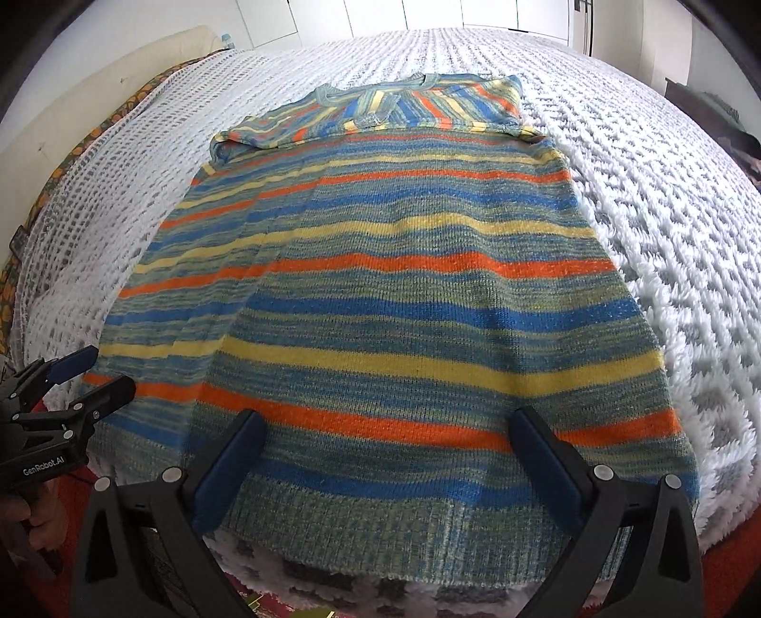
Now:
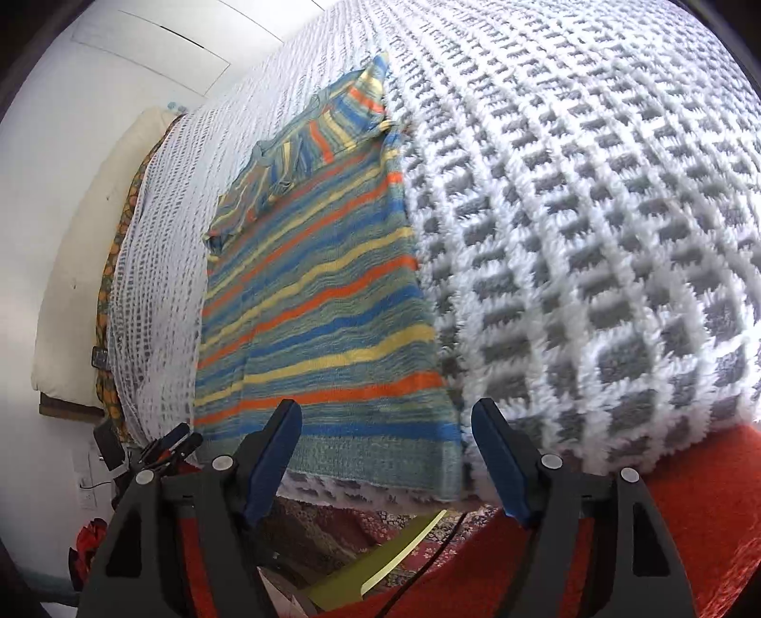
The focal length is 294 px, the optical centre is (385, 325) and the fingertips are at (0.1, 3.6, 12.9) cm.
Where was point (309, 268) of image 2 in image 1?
[426, 211]
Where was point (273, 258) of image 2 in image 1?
[335, 182]
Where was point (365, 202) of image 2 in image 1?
[524, 181]
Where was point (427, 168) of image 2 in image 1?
[598, 190]
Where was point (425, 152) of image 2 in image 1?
[594, 176]
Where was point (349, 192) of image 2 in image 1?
[491, 162]
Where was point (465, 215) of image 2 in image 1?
[647, 253]
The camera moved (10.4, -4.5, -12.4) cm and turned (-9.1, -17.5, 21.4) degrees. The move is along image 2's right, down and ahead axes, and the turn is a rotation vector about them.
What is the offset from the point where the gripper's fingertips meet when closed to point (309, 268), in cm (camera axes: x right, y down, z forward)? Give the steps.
Match in image 1: (426, 211)
Lens distortion: small
Corrected for the turn = (426, 211) rotated by (9.1, 17.5, -21.4) degrees = (467, 116)
Shift in x = 467 - 309 = 158 px
Pixels from centre = 467 - 385 = 82 px
Depth = (focal length * move right - pixels from centre * move ahead) / shift = (294 * 10.4 - 82 * (-12.4)) / 158 = (3057.6 - (-1016.8)) / 158 = 4074.4 / 158 = 25.8 cm
Right of the camera ≈ -6.9 cm
Down from the camera ≈ -5.2 cm
From the fingertips = (right, down, depth) - fingertips = (-6.9, -5.2, 25.8) - (0.1, 3.6, 12.9) = (-7.0, -8.8, 12.9) cm
Between the fingers? no
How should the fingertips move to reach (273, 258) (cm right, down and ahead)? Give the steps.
Match in image 1: (335, 182)
Lens distortion: small
Corrected for the turn = (335, 182) rotated by (9.1, 17.5, -21.4) degrees = (362, 140)
Shift in y = 140 - 258 = -118 px
Pixels from centre = 140 - 325 = -185 px
Depth = (focal length * move down - pixels from centre * move ahead) / shift = (294 * (-4.5) - (-185) * (-12.4)) / (-118) = (-1323 - 2294) / (-118) = -3617 / (-118) = 30.7 cm
Right of the camera ≈ -12.5 cm
Down from the camera ≈ -7.6 cm
From the fingertips = (right, down, depth) - fingertips = (-12.5, -7.6, 30.7) - (0.1, 3.6, 12.9) = (-12.6, -11.2, 17.8) cm
Between the fingers? no
